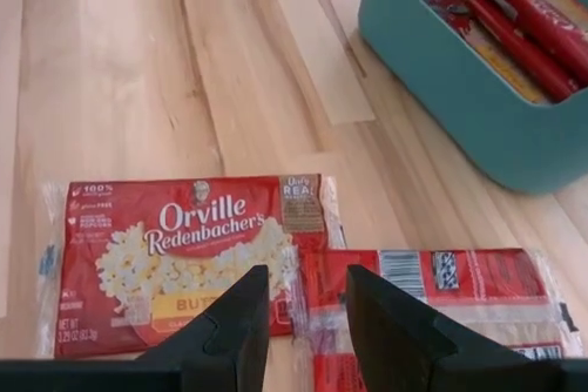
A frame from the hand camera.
Determine which of the packet at (491, 286) and the popcorn bag at (167, 238) is farther from the gripper's fingertips and name it.
A. the packet
B. the popcorn bag

A

Compared with the barcode at (399, 262), is the gripper farther left?
A. No
B. Yes

B

